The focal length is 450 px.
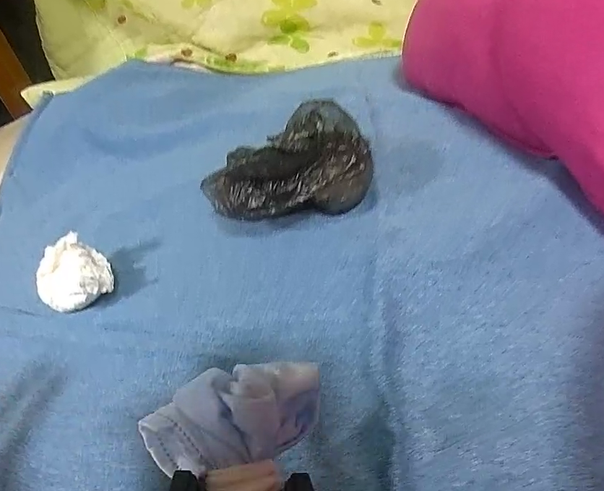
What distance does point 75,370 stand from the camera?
251 mm

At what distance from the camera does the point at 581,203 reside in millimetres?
253

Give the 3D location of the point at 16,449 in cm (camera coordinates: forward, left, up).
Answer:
(20.9, 17.5, -11.7)

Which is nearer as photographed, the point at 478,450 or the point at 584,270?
the point at 478,450

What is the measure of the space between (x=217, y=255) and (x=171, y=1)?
0.630 meters

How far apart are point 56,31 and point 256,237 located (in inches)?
35.87

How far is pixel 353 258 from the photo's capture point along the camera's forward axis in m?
0.254

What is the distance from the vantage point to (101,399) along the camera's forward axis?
0.739ft

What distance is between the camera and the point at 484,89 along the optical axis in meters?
0.311

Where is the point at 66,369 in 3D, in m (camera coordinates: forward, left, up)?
(0.253, 0.154, -0.076)

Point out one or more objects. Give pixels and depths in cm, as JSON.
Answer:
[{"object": "crumpled white tissue", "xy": [74, 276], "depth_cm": 29.4}, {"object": "crumpled black plastic bag", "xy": [294, 175], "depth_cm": 27.8}, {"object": "pale bluish tied cloth wad", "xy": [236, 421], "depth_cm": 11.1}]

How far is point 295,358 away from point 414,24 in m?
0.374

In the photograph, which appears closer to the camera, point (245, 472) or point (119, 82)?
point (245, 472)

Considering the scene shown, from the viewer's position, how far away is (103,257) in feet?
1.063

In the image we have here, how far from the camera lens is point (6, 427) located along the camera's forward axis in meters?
0.225

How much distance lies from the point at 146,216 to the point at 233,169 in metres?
0.123

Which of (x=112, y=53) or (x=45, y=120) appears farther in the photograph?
(x=112, y=53)

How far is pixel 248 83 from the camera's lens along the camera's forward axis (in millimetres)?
594
